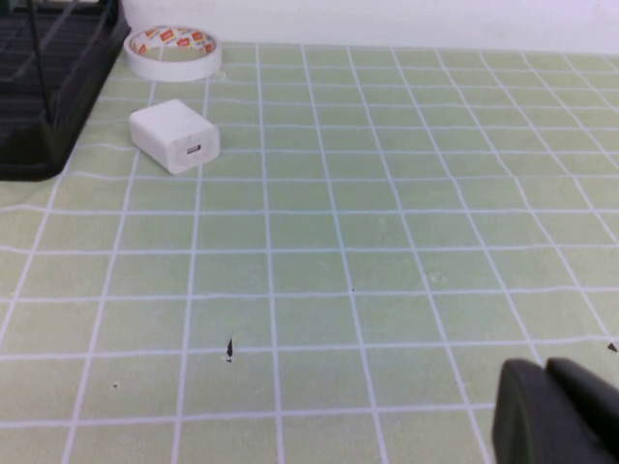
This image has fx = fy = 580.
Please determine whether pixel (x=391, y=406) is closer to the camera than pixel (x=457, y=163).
Yes.
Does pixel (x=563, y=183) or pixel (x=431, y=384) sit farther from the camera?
pixel (x=563, y=183)
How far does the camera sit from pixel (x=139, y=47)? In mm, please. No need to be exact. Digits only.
586
